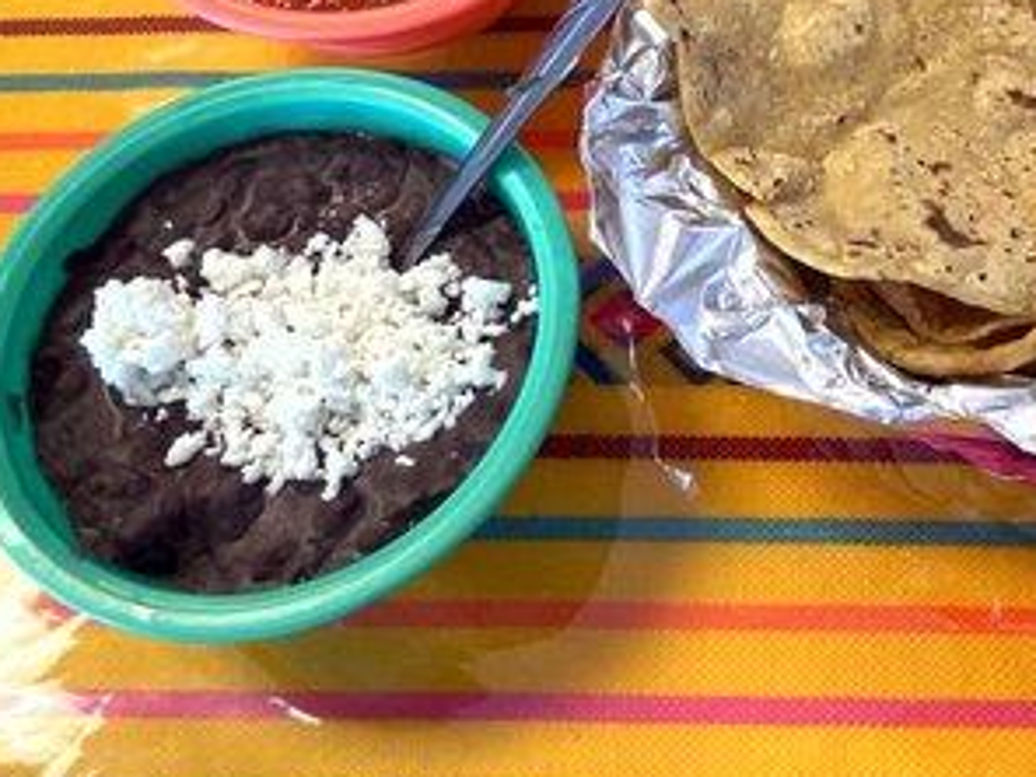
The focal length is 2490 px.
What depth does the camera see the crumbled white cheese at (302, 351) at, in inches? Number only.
19.6
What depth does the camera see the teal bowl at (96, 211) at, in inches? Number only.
20.6
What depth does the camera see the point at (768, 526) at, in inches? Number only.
20.6
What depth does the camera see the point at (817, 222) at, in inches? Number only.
19.7
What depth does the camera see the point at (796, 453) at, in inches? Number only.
21.0
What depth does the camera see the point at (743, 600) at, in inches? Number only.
20.2
